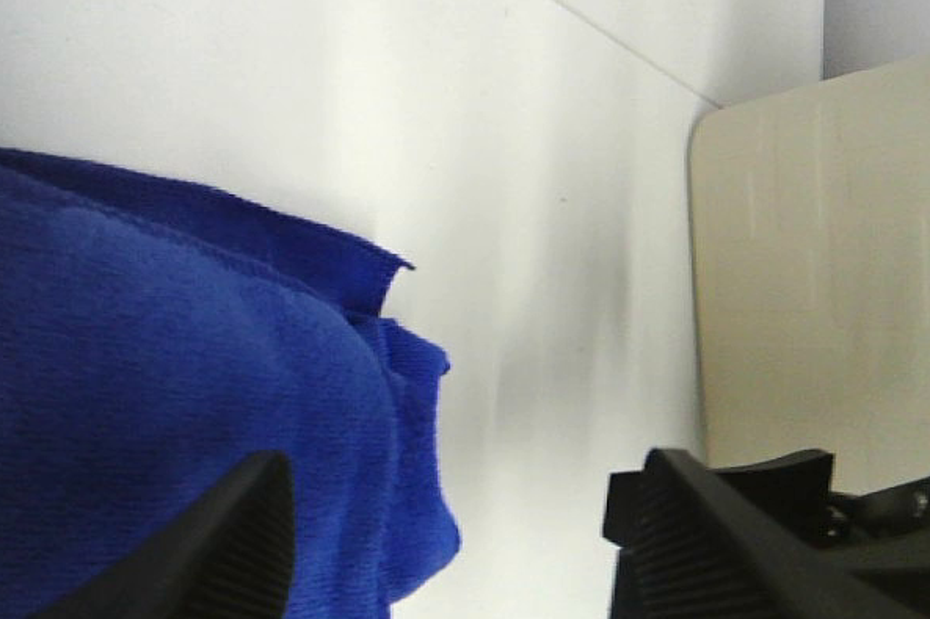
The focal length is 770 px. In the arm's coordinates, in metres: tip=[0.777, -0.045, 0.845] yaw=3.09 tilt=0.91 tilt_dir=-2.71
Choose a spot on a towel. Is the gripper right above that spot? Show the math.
Towel: at (165, 329)
Where the gripper would land: (108, 426)
Offset right in the picture: about -0.016 m (measured in the arm's xy plane; from this camera angle, the point appears right of the landing spot)
Offset up in the picture: about 0.026 m
Picture right, in the arm's axes = (cos(yaw), sin(yaw)) = (cos(3.09), sin(3.09)) = (-0.999, 0.052)
Picture up, in the arm's axes = (-sin(yaw), cos(yaw)) = (-0.052, -0.999)
Move = offset right * picture right + offset up * picture up = -0.016 * (-0.999, 0.052) + 0.026 * (-0.052, -0.999) = (0.015, -0.027) m
Target = tip + move = (0.777, -0.045) + (0.015, -0.027) = (0.792, -0.072) m
Length of the move = sqrt(0.015^2 + (-0.027)^2) = 0.031 m
Lined up (within 0.02 m)? 0.031 >= 0.02, so no
